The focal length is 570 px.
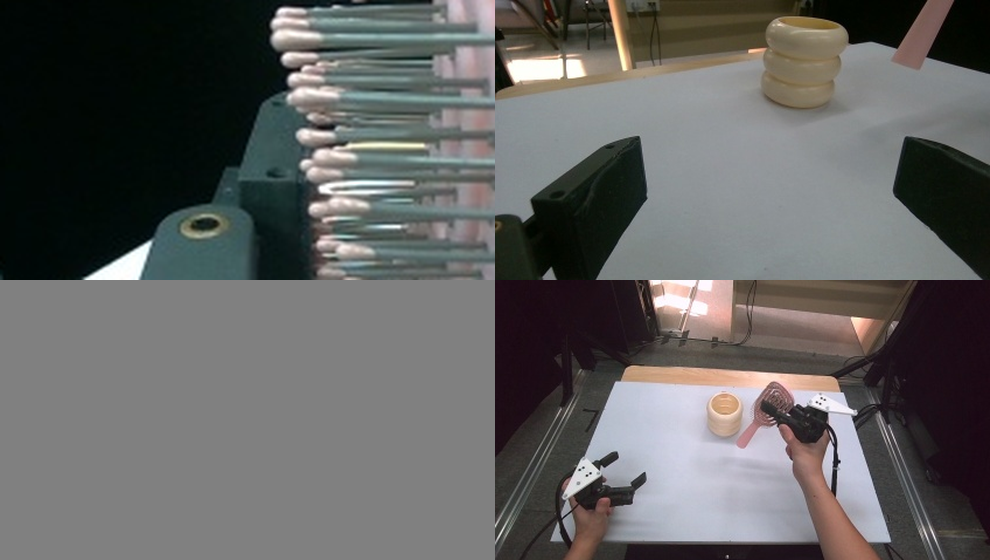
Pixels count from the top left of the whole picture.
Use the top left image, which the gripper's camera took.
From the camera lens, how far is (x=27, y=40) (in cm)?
112.8

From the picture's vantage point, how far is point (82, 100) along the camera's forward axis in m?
1.180

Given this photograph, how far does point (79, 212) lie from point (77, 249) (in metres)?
0.079

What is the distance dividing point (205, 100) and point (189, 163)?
5.56 inches

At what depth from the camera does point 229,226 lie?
3.06 inches

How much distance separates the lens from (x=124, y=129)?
3.991ft

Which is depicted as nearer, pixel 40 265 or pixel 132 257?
pixel 132 257

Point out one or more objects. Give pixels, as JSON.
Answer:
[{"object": "brush bristles", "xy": [386, 161]}]

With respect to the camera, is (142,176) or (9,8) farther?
(142,176)

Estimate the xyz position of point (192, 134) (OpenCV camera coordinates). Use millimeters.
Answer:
(-112, -11, 1265)

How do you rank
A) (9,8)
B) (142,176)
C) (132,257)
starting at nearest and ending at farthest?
1. (132,257)
2. (9,8)
3. (142,176)

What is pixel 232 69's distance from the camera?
1265 millimetres

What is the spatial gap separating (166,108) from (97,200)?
0.762 ft

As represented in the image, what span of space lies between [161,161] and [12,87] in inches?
12.14

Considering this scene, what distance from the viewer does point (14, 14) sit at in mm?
1112

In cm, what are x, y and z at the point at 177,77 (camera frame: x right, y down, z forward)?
(-14.0, -13.0, 122.8)

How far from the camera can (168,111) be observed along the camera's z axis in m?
1.237

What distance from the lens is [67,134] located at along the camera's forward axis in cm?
118.5
